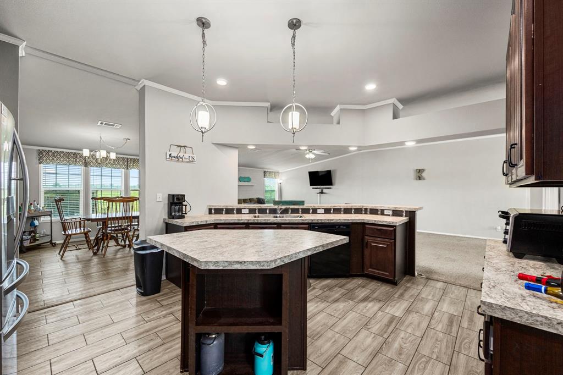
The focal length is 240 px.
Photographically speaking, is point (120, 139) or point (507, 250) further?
point (120, 139)

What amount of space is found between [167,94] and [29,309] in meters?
2.96

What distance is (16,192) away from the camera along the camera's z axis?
2064 millimetres

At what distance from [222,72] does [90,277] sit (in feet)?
11.3

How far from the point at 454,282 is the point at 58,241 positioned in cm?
831

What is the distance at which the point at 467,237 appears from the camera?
5.66m

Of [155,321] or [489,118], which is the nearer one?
[155,321]

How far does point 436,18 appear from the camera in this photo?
207 centimetres

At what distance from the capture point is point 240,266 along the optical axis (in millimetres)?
1168

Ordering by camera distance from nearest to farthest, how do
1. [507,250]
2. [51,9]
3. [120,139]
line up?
[507,250]
[51,9]
[120,139]

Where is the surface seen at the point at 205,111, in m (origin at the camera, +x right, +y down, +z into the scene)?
(-0.73, -0.73, 2.28)

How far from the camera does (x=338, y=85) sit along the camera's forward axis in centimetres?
335

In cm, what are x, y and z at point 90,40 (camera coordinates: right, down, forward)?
(-189, -145, 234)

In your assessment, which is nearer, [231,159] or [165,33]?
[165,33]

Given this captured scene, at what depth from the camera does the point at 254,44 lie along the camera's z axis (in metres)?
2.43

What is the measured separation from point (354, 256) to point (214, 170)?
2.56m

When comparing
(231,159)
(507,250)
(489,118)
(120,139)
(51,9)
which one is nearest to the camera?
(507,250)

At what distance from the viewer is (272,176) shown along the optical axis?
36.0ft

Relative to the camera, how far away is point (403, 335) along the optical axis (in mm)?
2004

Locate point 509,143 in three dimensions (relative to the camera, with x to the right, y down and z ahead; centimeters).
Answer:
(141, -27, 147)

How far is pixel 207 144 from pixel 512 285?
12.4 ft

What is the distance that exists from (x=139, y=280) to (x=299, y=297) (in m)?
2.20

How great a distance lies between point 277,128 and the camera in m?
3.98
